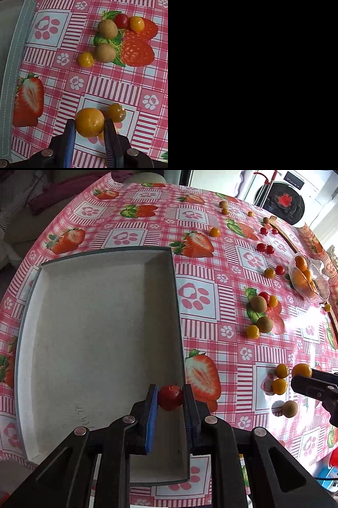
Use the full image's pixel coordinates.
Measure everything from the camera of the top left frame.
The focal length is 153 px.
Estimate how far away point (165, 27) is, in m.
0.183
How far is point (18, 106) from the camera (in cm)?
22.2
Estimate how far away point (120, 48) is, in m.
0.195
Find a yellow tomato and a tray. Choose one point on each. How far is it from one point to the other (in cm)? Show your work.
Yellow tomato: at (89, 122), depth ≈ 11.2 cm
Tray: at (13, 75), depth ≈ 21.7 cm
Offset in the image plane ≈ 12.6 cm
Depth offset = 21.7 - 11.2 = 10.5 cm
Distance = √(offset in the image plane² + depth offset²) = √(12.6² + 10.5²) = 16.4 cm
